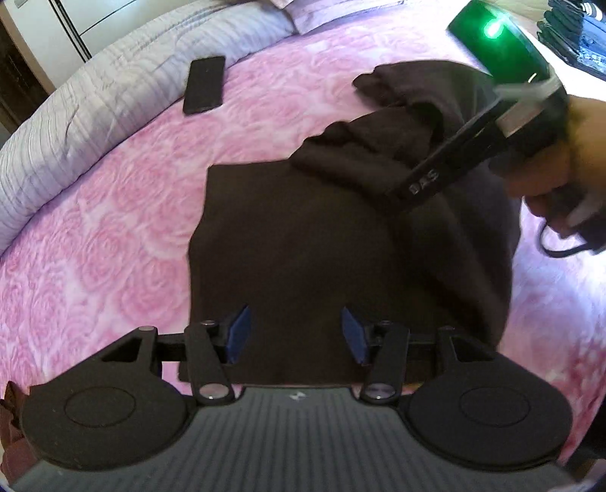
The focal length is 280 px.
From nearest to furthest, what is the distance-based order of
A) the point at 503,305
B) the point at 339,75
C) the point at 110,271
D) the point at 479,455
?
the point at 479,455
the point at 503,305
the point at 110,271
the point at 339,75

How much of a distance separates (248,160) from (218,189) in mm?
64

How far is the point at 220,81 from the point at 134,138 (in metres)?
0.209

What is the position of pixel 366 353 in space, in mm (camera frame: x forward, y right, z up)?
(99, 24, -38)

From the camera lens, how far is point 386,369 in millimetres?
74

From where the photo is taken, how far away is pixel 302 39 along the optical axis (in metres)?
0.549

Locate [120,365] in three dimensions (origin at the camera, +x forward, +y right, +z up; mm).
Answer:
(66, -54, -34)

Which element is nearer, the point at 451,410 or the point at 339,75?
the point at 451,410

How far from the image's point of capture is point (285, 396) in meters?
0.063

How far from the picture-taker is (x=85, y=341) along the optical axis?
0.264 meters

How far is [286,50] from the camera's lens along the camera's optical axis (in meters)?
0.528

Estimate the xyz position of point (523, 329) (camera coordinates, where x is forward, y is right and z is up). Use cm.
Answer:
(19.1, 20.0, -7.1)

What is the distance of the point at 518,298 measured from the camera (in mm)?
206

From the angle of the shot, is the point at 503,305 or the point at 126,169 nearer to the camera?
the point at 503,305

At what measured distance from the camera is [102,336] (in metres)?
0.264

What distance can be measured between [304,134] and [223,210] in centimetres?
16.0

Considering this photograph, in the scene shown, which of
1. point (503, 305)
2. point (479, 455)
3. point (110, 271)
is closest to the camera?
point (479, 455)

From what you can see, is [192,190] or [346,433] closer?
[346,433]

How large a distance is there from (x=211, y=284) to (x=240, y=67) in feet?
1.671

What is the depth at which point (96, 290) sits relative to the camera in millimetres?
299

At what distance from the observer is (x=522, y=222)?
23.9cm

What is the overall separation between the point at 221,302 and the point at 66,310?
263mm

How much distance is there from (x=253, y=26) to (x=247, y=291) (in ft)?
2.036
